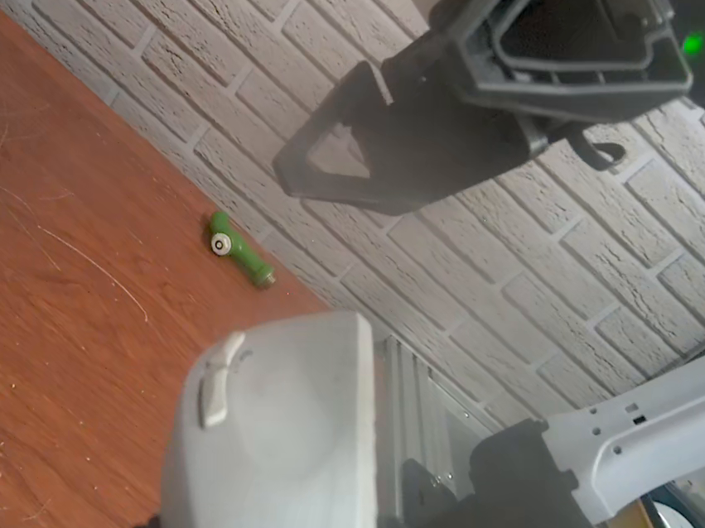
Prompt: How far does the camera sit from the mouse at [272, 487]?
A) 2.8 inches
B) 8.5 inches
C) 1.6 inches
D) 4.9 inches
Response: A

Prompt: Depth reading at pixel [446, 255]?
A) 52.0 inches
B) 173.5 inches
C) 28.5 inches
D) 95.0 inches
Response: C

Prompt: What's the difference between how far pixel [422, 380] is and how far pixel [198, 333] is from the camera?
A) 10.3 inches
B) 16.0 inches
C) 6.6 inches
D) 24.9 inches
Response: A

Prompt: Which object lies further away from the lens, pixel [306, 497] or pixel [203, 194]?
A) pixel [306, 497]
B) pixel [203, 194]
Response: B

